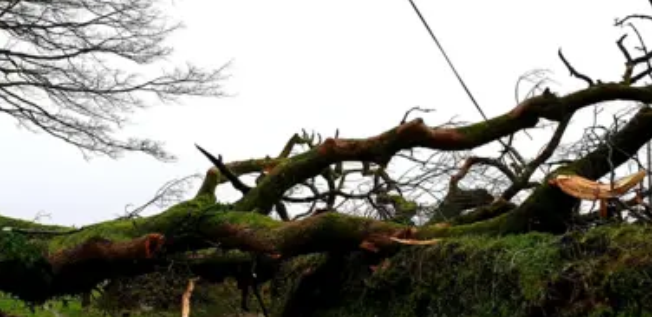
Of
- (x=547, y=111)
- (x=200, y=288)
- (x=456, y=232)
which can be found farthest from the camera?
(x=200, y=288)

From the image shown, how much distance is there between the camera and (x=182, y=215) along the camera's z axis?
10.5 meters

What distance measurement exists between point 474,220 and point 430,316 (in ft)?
5.78

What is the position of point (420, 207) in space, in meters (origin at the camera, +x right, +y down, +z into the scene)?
(1.38, 0.71, 11.90)

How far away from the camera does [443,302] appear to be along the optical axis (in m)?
7.30

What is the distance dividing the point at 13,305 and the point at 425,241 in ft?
31.2

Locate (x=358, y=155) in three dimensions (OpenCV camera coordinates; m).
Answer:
(0.40, -0.04, 10.30)

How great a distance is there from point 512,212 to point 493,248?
1.18m

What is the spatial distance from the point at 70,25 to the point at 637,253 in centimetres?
1368

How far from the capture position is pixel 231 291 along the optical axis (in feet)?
54.2

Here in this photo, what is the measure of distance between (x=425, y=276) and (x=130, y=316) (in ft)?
29.6

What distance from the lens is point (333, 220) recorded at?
8.87 metres

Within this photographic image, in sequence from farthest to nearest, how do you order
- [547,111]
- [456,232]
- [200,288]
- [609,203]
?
[200,288] → [547,111] → [456,232] → [609,203]

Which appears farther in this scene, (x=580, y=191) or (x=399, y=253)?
(x=399, y=253)

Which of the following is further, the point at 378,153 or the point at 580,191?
the point at 378,153

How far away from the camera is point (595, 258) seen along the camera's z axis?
546 cm

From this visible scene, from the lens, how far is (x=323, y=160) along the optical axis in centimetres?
1065

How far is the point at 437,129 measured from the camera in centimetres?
1013

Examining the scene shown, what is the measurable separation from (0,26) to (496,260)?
512 inches

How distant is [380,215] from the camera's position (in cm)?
1274

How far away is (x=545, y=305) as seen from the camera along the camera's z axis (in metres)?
5.62

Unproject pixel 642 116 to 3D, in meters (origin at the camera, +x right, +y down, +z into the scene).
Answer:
(3.03, -0.40, 7.88)

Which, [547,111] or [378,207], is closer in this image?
[547,111]
